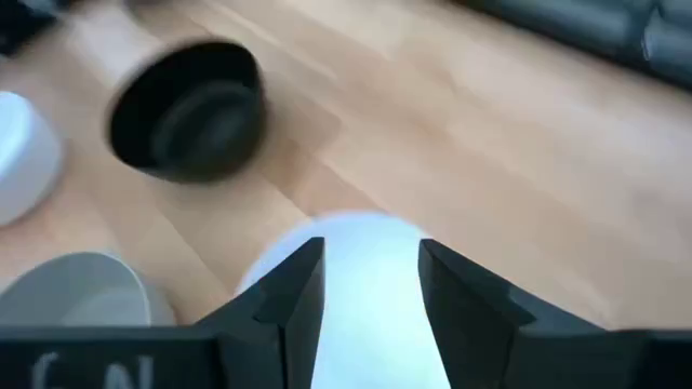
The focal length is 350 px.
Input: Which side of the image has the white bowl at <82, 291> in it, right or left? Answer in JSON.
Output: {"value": "left"}
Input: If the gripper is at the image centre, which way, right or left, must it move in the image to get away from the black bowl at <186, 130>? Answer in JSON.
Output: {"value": "right"}
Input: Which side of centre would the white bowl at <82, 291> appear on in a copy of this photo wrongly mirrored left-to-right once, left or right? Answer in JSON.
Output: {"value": "right"}
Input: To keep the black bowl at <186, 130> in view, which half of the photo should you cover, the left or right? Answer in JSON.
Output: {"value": "right"}
